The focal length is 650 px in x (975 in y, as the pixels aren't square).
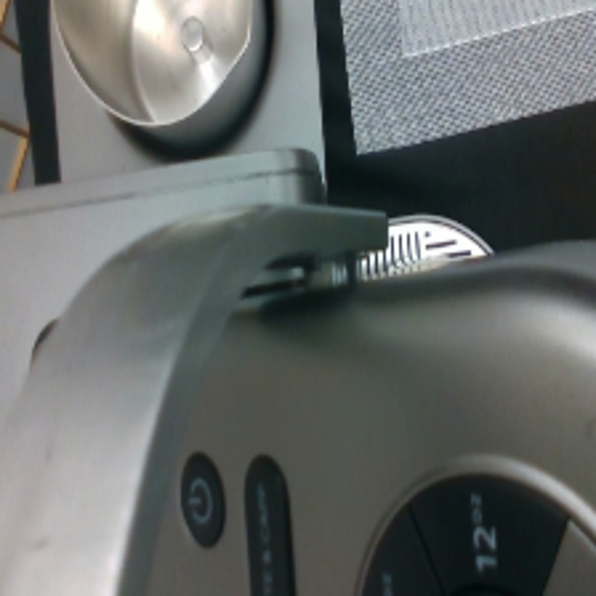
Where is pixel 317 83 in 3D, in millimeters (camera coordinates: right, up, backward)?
(5, 74, -337)

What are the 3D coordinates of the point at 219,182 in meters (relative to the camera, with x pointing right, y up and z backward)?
(-0.027, 0.024, -0.204)

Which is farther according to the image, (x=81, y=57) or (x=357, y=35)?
(x=357, y=35)

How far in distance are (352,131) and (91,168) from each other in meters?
0.194

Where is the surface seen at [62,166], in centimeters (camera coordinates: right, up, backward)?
(-12.8, 4.6, -34.4)

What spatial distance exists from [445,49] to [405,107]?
3.9 centimetres

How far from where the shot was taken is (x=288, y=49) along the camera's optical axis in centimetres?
33.7

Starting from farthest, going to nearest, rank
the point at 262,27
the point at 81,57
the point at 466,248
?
1. the point at 466,248
2. the point at 262,27
3. the point at 81,57

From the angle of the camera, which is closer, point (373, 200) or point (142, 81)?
point (142, 81)

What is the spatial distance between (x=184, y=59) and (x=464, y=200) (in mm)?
205

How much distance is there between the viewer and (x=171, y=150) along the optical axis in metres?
0.339

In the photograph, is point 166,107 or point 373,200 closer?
point 166,107

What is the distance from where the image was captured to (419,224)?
444 mm

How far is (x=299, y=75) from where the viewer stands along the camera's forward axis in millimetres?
336

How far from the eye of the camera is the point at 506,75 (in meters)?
0.464

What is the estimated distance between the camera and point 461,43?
0.466 metres

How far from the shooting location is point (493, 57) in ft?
1.524

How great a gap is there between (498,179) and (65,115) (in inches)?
11.33

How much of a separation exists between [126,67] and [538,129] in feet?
0.917

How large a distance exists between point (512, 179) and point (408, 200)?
7.3 centimetres

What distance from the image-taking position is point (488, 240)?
464mm

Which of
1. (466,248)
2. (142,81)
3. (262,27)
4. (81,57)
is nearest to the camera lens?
(81,57)

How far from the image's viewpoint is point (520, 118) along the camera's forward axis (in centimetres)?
46.3
